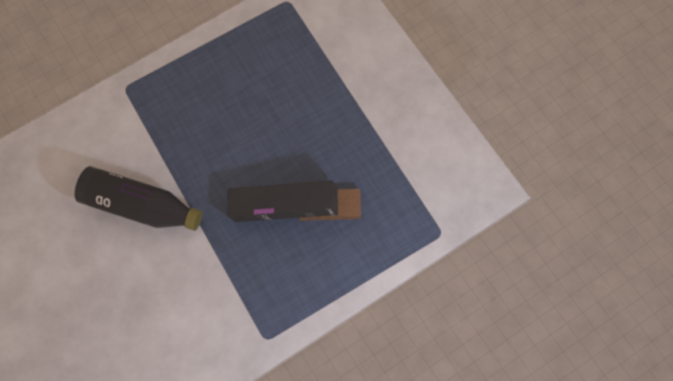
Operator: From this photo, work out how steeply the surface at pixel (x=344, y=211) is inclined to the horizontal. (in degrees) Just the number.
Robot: 0
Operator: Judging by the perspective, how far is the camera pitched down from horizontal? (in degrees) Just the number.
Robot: 73
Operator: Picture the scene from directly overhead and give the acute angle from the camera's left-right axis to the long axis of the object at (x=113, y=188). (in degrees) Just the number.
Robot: 18
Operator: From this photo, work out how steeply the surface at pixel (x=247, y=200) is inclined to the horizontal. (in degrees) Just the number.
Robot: 10
